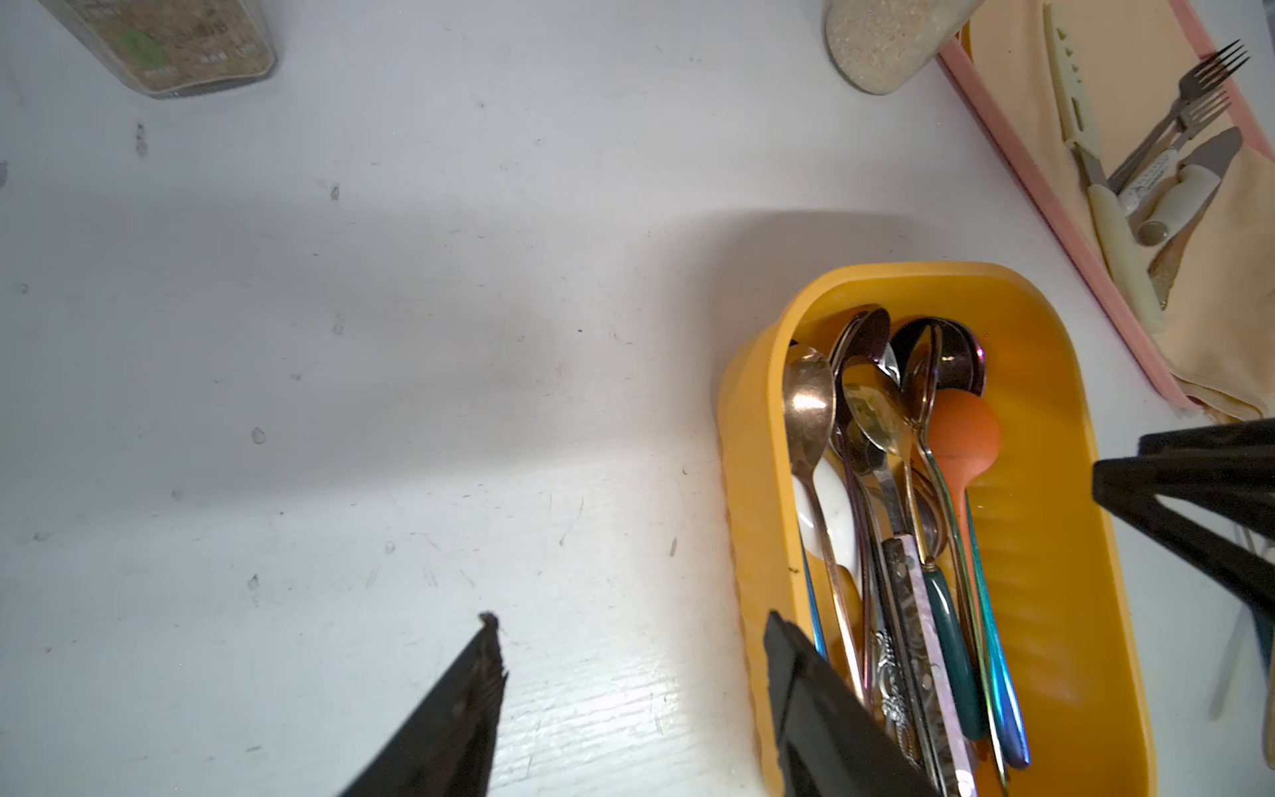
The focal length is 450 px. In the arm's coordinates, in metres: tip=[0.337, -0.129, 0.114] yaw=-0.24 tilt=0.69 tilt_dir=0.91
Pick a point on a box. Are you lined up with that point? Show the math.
Box: at (1076, 552)
Spot straight below the gripper: (559, 554)
Gap right in the image: about 0.224 m
Gap up in the image: about -0.003 m
Image right, in the arm's axes = (cos(yaw), sin(yaw)) = (cos(-0.24), sin(-0.24)) = (0.971, -0.238)
Image up, in the arm's axes = (-sin(yaw), cos(yaw)) = (0.238, 0.971)
Move = gap right * image right + gap up * image up = 0.224 * (0.971, -0.238) + (-0.003) * (0.238, 0.971) = (0.217, -0.056) m
Target = tip + move = (0.337, -0.129) + (0.217, -0.056) = (0.554, -0.185) m
Distance to move = sqrt(0.217^2 + (-0.056)^2) = 0.224 m
Lined up (within 0.02 m)? 0.224 >= 0.02, so no
